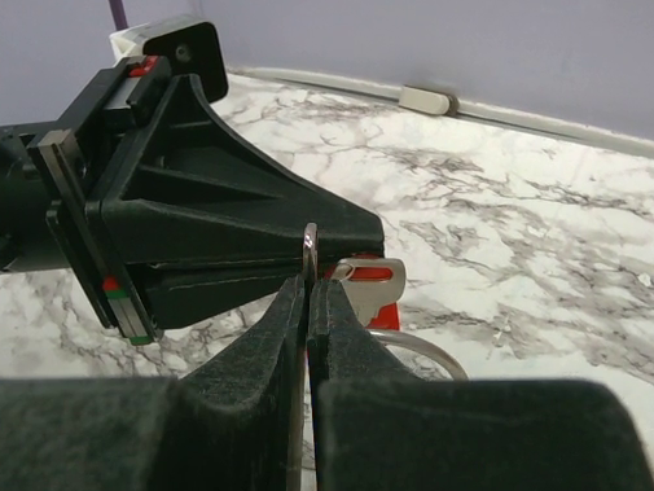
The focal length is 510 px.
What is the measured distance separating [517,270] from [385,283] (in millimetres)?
262

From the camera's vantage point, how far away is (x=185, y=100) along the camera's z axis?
0.676 ft

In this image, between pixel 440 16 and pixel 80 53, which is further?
pixel 80 53

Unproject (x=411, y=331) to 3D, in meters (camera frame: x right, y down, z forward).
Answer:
(0.061, 0.062, 0.372)

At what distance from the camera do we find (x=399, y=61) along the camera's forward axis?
0.585 meters

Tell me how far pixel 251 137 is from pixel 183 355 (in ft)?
0.927

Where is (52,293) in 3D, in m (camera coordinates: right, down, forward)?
(-0.250, 0.043, 0.467)

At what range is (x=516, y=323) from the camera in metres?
0.361

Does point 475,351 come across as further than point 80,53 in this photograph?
No

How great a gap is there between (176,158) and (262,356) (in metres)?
0.119

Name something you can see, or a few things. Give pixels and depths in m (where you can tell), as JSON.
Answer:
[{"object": "red-tagged key", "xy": [367, 280], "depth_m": 0.162}, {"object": "keyring", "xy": [311, 246]}]

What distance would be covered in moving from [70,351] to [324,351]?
0.391 m

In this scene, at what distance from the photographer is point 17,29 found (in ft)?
1.782

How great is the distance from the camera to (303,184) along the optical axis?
6.94 inches

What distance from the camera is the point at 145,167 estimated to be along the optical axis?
161 millimetres

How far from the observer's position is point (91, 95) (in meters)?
0.177

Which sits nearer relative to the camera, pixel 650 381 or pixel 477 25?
pixel 650 381

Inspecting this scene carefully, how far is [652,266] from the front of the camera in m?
0.372
